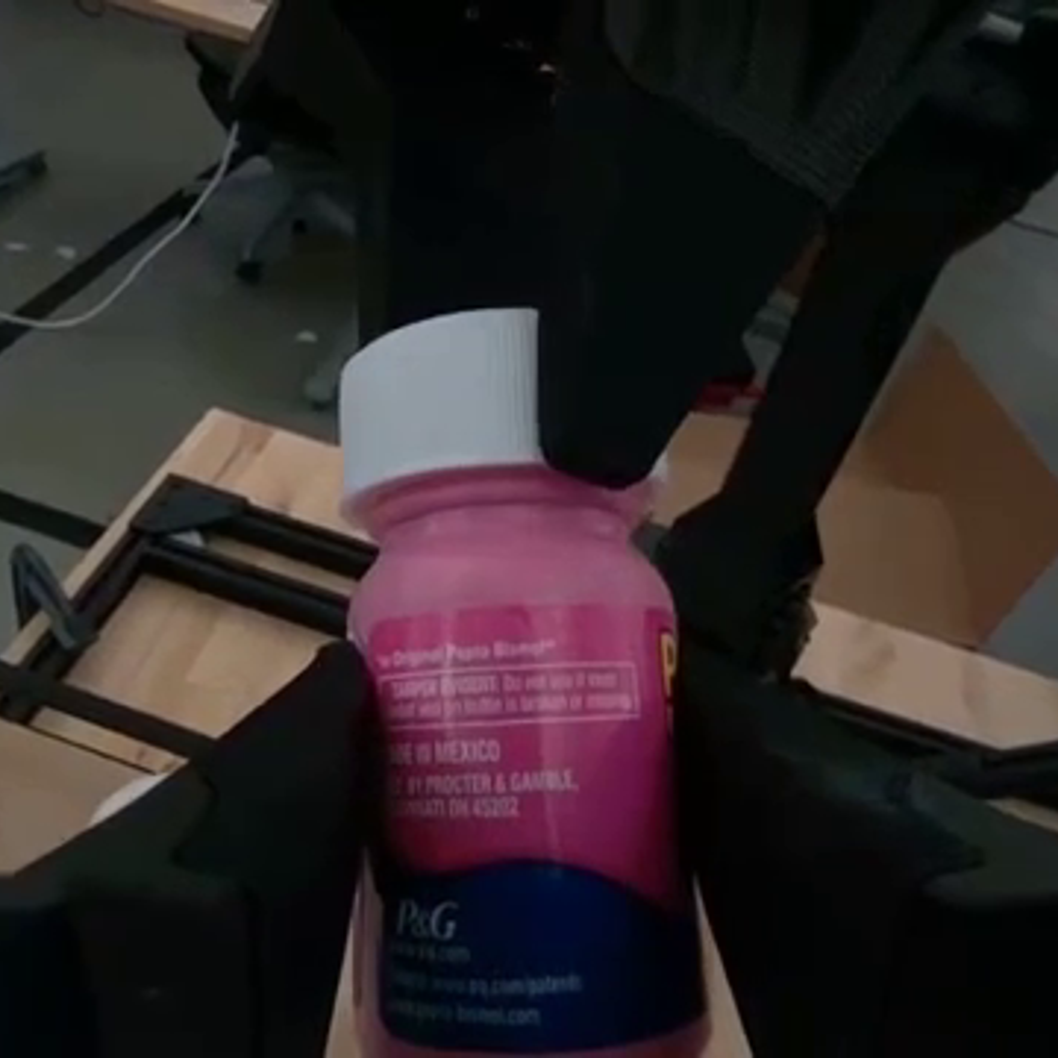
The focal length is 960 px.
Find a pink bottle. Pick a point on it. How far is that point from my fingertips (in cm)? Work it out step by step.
Where the fingertips would meet: pixel (532, 703), depth ~ 11.0 cm
Pink bottle: pixel (527, 941), depth ~ 8.4 cm
Forward = object depth - fingertip depth = 8.4 - 11.0 = -2.6 cm
Right of the fingertips ~ -0.3 cm
Down from the fingertips ~ 1.7 cm
Straight-line distance = sqrt(forward**2 + right**2 + down**2) = sqrt((-2.6)**2 + (-0.3)**2 + 1.7**2) = 3.1 cm
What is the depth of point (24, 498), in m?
1.89
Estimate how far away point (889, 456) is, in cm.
184.5
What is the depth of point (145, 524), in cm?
63.7
